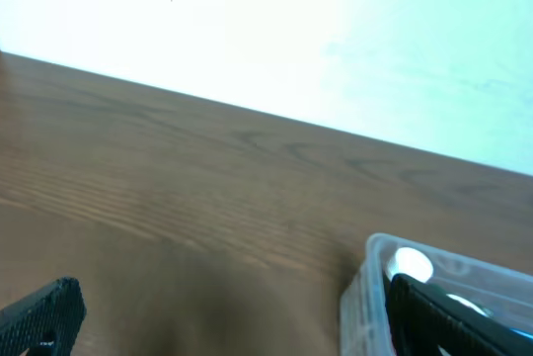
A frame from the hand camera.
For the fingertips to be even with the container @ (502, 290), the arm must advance 0.159 meters.
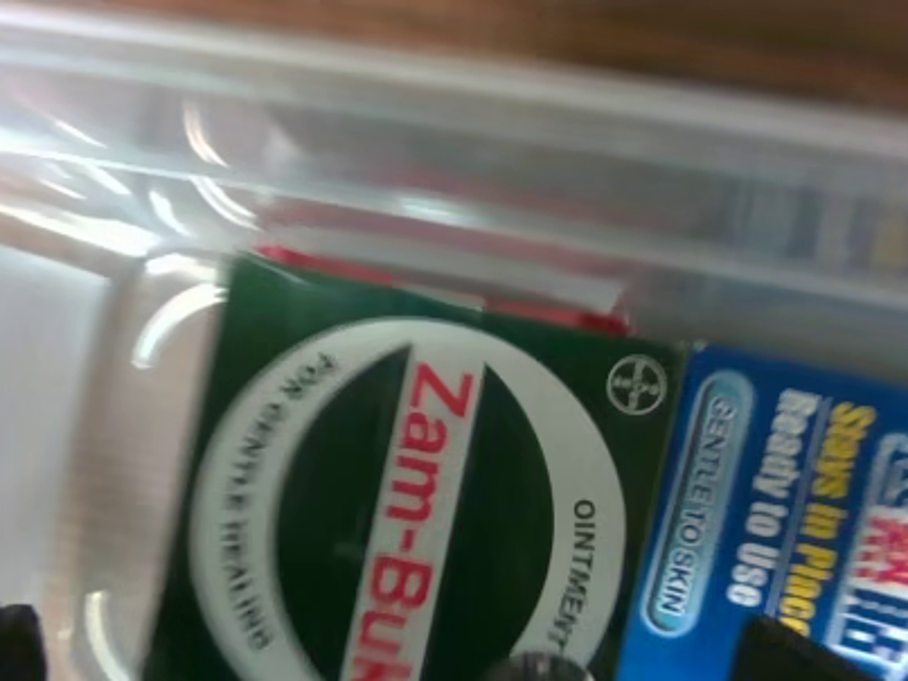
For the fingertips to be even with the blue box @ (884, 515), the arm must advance 0.027 meters.
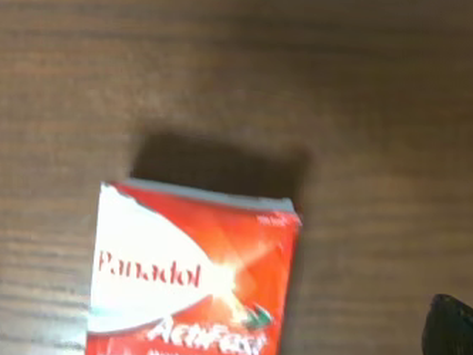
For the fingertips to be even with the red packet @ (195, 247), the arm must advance 0.062 meters.
